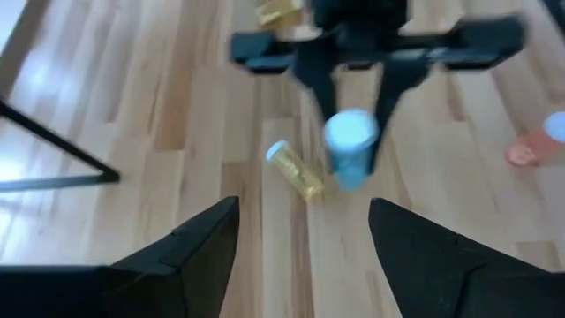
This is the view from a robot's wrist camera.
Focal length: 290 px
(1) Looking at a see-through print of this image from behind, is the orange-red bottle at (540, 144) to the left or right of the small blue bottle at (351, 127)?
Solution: Left.
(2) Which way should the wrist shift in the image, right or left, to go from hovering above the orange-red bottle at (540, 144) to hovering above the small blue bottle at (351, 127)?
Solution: Left.
